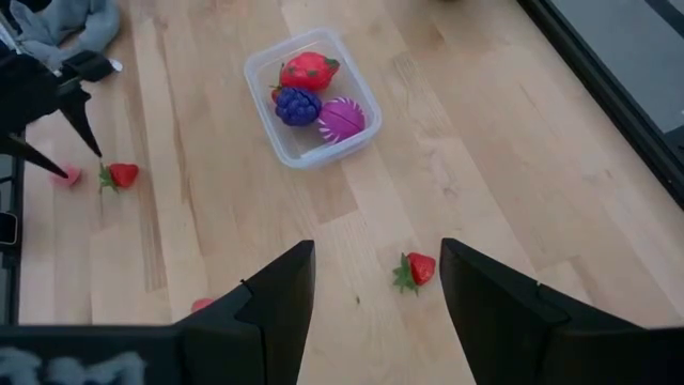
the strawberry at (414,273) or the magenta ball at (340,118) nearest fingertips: the strawberry
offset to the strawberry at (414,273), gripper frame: 5.7 cm to the right, 13.3 cm down and 19.2 cm forward
